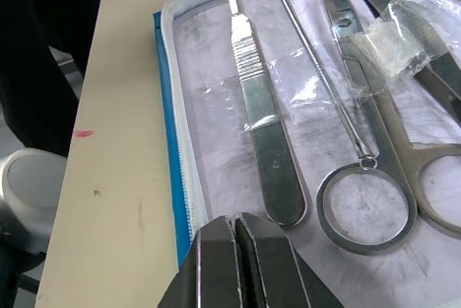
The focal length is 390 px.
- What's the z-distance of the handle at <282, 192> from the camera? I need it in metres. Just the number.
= 0.107
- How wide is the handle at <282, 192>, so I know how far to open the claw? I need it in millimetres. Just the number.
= 10
